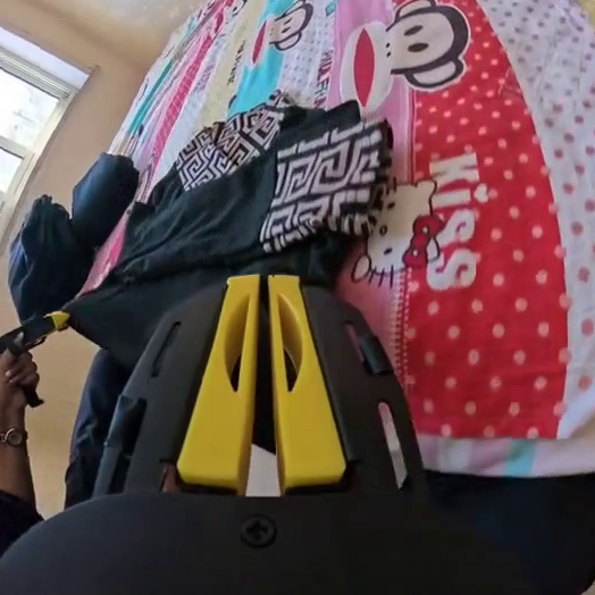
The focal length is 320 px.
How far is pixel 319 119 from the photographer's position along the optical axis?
0.952 feet

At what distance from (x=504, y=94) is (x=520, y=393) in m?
0.219

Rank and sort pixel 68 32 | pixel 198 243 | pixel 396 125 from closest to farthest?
pixel 396 125, pixel 198 243, pixel 68 32

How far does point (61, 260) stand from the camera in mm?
617

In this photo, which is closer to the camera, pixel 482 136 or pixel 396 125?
pixel 482 136

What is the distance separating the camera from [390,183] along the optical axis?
9.15 inches

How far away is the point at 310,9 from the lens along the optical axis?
44.2 centimetres

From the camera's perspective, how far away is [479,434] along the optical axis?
16.0cm

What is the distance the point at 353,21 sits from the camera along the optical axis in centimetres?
34.8

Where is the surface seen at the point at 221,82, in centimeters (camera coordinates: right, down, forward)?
(-14.4, -43.8, 54.7)

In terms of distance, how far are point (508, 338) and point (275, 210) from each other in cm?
21.1

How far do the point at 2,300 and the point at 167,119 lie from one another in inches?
47.93

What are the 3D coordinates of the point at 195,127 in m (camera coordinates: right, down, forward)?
(-0.189, -0.325, 0.536)

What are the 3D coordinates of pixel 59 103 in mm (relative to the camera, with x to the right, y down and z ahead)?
(-1331, -1112, 1282)

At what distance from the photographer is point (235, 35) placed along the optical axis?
1.993 feet

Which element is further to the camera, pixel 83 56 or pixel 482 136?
pixel 83 56

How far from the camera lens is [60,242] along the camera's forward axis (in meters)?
0.618

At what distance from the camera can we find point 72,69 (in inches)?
45.97

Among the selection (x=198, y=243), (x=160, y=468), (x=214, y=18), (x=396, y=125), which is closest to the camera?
(x=160, y=468)

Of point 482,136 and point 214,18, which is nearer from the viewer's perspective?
point 482,136

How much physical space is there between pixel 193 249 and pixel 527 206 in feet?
1.028

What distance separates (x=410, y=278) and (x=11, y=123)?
2.036m

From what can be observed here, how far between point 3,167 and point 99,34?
92.1 centimetres
